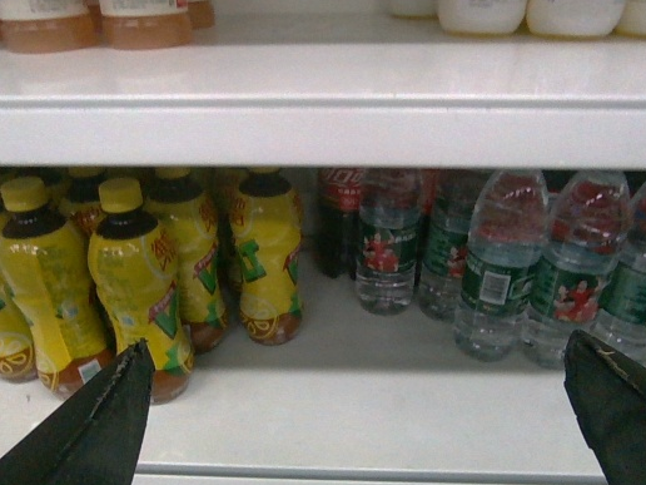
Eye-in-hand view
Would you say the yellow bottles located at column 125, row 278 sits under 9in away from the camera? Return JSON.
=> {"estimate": false}
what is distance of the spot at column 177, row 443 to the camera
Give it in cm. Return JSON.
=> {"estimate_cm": 41.1}
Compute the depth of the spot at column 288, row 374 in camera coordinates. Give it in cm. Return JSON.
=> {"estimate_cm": 48.4}
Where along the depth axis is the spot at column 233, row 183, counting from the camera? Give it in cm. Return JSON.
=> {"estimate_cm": 44.9}
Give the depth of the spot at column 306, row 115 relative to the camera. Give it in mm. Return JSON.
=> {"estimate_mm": 245}
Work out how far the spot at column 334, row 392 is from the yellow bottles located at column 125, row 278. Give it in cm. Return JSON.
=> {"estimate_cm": 21.6}
